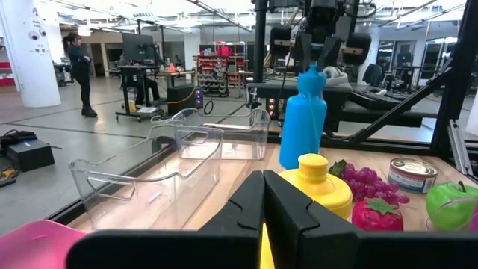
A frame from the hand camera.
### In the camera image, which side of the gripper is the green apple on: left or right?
Right.

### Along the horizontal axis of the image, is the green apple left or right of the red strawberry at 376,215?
Right.

